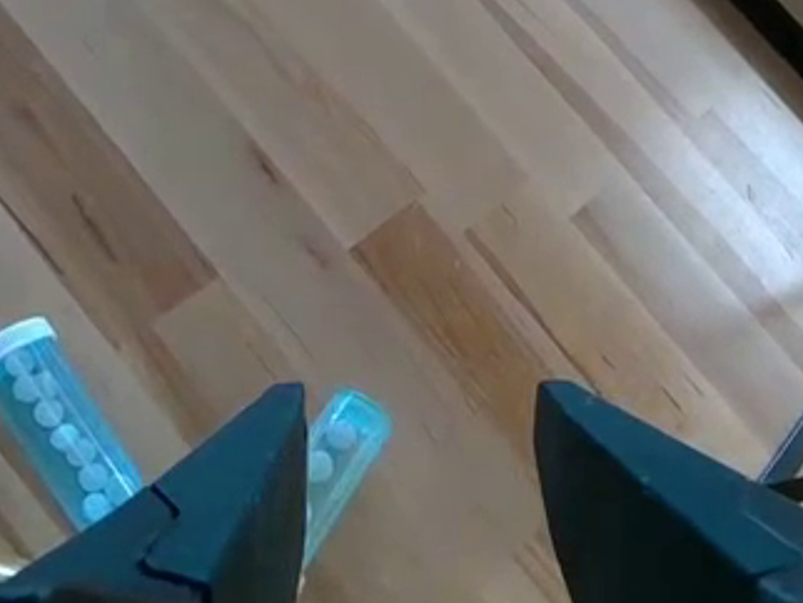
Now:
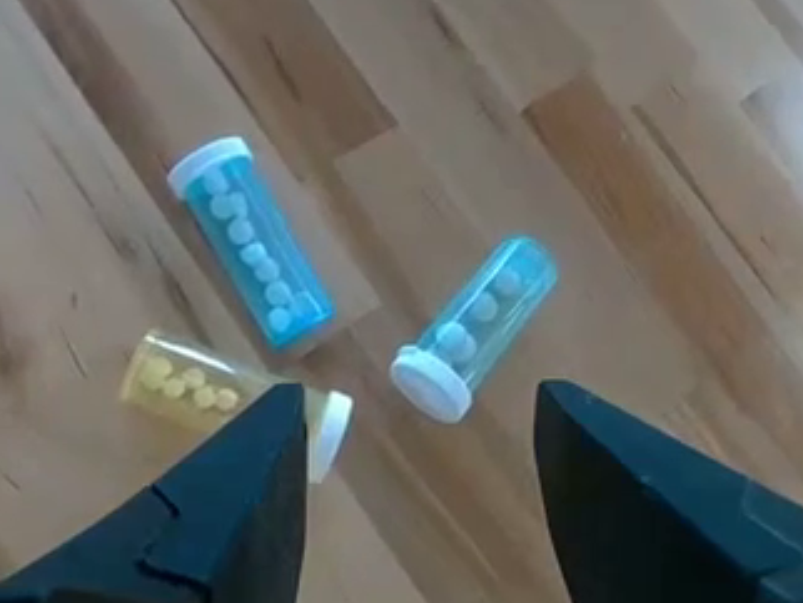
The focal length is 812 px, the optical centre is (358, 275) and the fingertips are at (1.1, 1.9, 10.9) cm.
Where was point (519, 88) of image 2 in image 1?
[347, 224]
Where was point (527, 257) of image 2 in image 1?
[361, 408]
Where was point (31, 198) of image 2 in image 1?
out of view
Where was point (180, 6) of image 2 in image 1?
out of view
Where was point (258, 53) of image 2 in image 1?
[66, 213]
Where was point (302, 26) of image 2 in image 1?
[114, 179]
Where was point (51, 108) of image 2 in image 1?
out of view
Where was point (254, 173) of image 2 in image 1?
[59, 353]
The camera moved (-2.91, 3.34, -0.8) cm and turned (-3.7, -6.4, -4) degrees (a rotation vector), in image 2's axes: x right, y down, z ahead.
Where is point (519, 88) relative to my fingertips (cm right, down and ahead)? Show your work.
In image 1: (347, 224)
Lens distortion: small
Corrected for the turn = (347, 224) rotated by (3.7, 6.4, 4) degrees = (444, 173)
Parallax in y = 173 - 88 = 85 px
Pixels from centre = 173 - 275 = -102 px
Depth = (focal length × move down - pixels from centre × move ahead) / parallax = (812 × 3.34 - (-102) × (-0.8)) / 85 = (2712.08 - 81.6) / 85 = 2630.48 / 85 = 30.9 cm
Right of the camera = (x - centre x) × depth / focal length = (519 - 358) × 30.9 / 812 = 6.1 cm
Down from the camera = (y - centre y) × depth / focal length = (88 - 275) × 30.9 / 812 = -7.1 cm
Offset = (right, down, depth) - fingertips = (6.1, -7.1, 30.9) - (1.1, 1.9, 10.9) = (5.0, -9.0, 20.0) cm
Between the fingers? no
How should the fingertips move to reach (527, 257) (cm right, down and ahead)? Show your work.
In image 1: (361, 408)
Lens distortion: small
Corrected for the turn = (361, 408) rotated by (3.7, 6.4, 4) degrees = (444, 358)
Parallax in y = 358 - 257 = 101 px
Pixels from centre = 358 - 275 = 83 px
Depth = (focal length × move down - pixels from centre × move ahead) / parallax = (812 × 3.34 - 83 × (-0.8)) / 101 = (2712.08 - (-66.4)) / 101 = 2778.48 / 101 = 27.5 cm
Right of the camera = (x - centre x) × depth / focal length = (527 - 358) × 27.5 / 812 = 5.7 cm
Down from the camera = (y - centre y) × depth / focal length = (257 - 275) × 27.5 / 812 = -0.6 cm
Offset = (right, down, depth) - fingertips = (5.7, -0.6, 27.5) - (1.1, 1.9, 10.9) = (4.6, -2.5, 16.6) cm
Between the fingers? no
